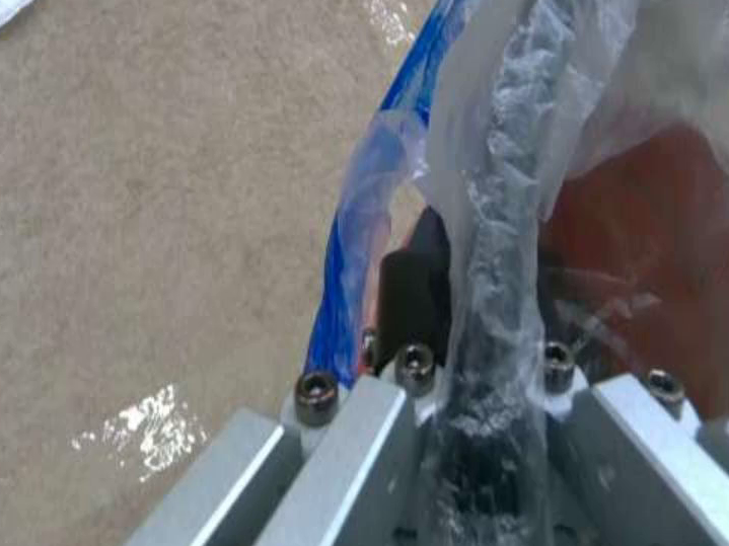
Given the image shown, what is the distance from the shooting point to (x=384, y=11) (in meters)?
0.50

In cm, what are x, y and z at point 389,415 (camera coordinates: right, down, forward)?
(0.4, 1.8, 8.3)

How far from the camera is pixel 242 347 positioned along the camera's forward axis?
40.6 centimetres

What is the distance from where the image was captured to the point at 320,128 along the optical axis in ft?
1.51

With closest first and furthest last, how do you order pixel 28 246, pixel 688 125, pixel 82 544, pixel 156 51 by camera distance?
pixel 688 125
pixel 82 544
pixel 28 246
pixel 156 51

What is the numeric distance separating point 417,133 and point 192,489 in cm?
9.2

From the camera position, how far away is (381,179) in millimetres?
149

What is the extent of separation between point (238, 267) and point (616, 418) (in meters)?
0.37

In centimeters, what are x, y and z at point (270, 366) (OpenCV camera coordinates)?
(-7.3, 5.5, 40.5)

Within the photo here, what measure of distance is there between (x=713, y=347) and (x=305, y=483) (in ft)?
0.58

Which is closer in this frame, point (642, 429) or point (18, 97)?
point (642, 429)

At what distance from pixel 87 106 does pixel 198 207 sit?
11.5cm

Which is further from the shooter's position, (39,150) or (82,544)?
(39,150)

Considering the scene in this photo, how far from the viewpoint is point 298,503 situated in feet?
0.23

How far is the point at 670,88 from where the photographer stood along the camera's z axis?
0.527 ft

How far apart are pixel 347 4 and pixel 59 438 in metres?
0.37

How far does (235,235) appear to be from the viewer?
16.79 inches

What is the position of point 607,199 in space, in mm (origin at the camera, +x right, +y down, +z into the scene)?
(95, -22, 186)

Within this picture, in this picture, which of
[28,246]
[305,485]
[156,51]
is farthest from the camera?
[156,51]

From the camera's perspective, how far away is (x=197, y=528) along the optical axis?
71mm

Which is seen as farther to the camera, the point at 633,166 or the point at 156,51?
the point at 156,51

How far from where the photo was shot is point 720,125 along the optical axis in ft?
0.54
